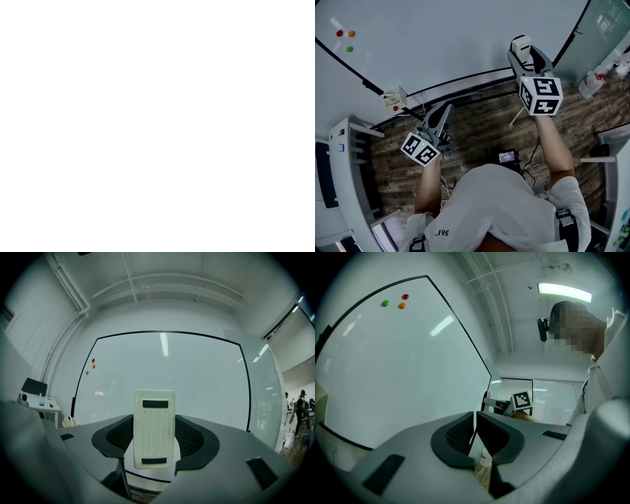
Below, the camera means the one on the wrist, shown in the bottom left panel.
Could you estimate how far the surface at 155,361 is from the camera?
[A] 0.389 meters
[B] 0.218 meters
[C] 1.231 meters
[D] 0.692 meters
Answer:
A
How far is the whiteboard near 196,380 from me, looking through this camera?
[A] 0.165 meters
[B] 0.330 meters
[C] 0.083 meters
Answer:
B
is the eraser near 154,428 closer than 0.04 meters to the camera
[A] No
[B] Yes
Answer:
A
Estimate how far from the lens the surface at 177,364 is.
[A] 1.495 meters
[B] 0.740 meters
[C] 0.367 meters
[D] 0.181 meters
Answer:
C
The surface at 113,384 and the surface at 110,347: which of them is farther from the lens?
[A] the surface at 110,347
[B] the surface at 113,384
Answer:
A
